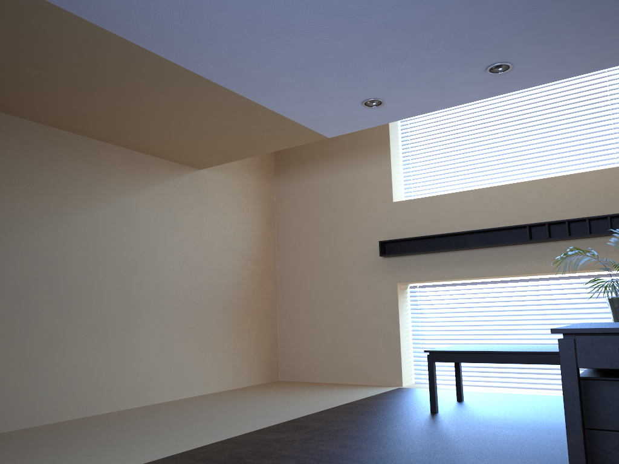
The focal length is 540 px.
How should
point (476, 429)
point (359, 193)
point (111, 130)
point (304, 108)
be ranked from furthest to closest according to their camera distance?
point (359, 193)
point (111, 130)
point (304, 108)
point (476, 429)

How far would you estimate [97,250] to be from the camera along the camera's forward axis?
5932mm

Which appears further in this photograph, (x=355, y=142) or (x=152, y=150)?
(x=355, y=142)

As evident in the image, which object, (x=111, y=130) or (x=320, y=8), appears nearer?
(x=320, y=8)

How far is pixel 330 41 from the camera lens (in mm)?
4047

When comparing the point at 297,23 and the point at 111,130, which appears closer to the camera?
the point at 297,23

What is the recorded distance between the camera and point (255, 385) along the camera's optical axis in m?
7.87

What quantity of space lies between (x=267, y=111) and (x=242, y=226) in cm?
289

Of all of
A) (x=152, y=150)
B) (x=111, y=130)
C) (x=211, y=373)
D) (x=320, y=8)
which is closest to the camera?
(x=320, y=8)

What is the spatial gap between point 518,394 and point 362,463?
3.45 m

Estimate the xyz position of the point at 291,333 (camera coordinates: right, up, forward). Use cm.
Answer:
(-28, -136, 831)

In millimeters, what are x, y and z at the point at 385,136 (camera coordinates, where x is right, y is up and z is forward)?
(1099, 1581, 7704)

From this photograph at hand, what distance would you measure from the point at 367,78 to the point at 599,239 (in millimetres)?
3386

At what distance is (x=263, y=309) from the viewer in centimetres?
823

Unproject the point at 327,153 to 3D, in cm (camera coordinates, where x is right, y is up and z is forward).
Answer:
(28, 143, 824)

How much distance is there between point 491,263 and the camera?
6698 millimetres

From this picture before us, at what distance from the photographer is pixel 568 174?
630 centimetres

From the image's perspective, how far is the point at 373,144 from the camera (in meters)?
7.80

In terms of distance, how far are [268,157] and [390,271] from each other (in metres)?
2.82

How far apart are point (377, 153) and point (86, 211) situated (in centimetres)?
402

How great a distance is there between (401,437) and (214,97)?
3409mm

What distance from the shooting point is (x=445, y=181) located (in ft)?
24.6

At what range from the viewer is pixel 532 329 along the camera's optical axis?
6680 mm
